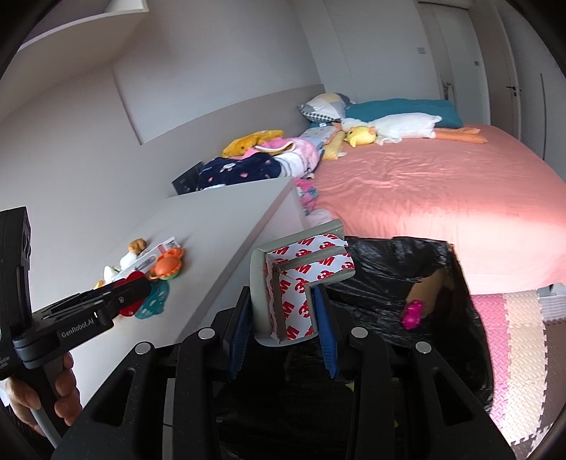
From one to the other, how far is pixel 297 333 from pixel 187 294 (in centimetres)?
20.3

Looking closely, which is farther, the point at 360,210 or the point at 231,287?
the point at 360,210

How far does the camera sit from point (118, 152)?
1.637 ft

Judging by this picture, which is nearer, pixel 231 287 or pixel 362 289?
pixel 231 287

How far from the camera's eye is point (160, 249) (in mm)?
329

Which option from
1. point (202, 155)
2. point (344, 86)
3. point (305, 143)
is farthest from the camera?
point (344, 86)

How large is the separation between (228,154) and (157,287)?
72.0 centimetres

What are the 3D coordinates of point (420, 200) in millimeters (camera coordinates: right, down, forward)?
(523, -145, 704)

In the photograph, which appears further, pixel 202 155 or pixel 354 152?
pixel 354 152

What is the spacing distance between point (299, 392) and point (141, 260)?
387mm

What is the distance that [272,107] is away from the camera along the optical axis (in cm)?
126.2

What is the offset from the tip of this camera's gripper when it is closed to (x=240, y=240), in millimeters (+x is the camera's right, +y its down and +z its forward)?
(-65, -34, 193)

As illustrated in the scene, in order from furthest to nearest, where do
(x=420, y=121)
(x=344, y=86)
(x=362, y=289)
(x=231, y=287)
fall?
1. (x=344, y=86)
2. (x=420, y=121)
3. (x=362, y=289)
4. (x=231, y=287)

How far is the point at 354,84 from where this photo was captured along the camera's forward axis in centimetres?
214.1

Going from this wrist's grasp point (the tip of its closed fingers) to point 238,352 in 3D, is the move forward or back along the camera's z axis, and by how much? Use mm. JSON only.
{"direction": "back", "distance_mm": 54}

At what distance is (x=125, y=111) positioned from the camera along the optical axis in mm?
482

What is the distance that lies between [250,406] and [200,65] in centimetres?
120.3

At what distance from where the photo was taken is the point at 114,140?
0.474 m

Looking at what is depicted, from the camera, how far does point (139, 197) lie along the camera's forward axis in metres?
0.591

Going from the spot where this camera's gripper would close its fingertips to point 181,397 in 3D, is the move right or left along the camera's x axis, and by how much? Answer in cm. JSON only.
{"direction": "left", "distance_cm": 2.9}

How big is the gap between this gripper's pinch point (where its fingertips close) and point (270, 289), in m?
0.016

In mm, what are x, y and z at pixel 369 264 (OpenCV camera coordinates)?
(153, 46, 367)

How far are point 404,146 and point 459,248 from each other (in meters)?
0.791

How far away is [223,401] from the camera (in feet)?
0.711

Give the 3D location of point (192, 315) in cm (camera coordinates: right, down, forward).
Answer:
(-10.8, 9.1, 23.1)

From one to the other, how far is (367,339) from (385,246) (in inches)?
12.03

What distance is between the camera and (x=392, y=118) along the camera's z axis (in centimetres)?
121.7
